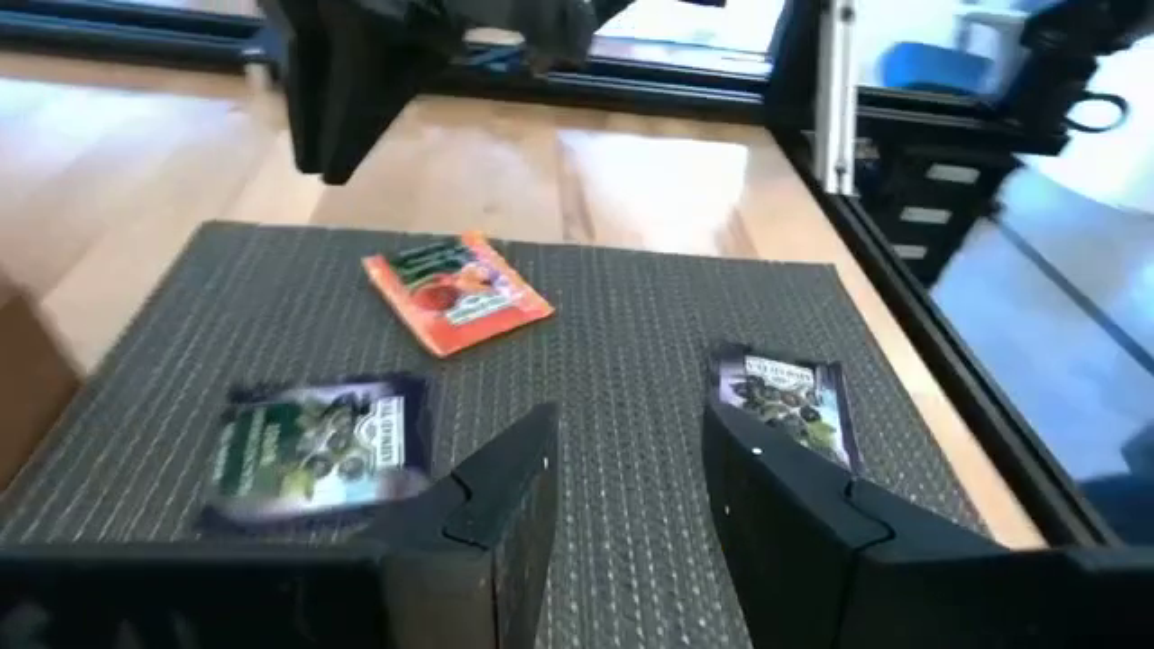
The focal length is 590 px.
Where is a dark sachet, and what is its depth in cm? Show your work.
Position in the image: (783, 388)
Endpoints: (718, 347), (847, 419)
Size in the image = sqrt((847 - 718)**2 + (419 - 347)**2) = 148 px
Real size ~ 6.6 cm
Depth = focal length * real size / size in the image = 590 * 6.6 / 148 = 26.3 cm
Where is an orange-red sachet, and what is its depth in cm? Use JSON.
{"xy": [458, 296], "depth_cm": 28.3}
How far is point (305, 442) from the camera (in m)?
0.21
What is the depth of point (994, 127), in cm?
52.4
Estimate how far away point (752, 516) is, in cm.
8.7
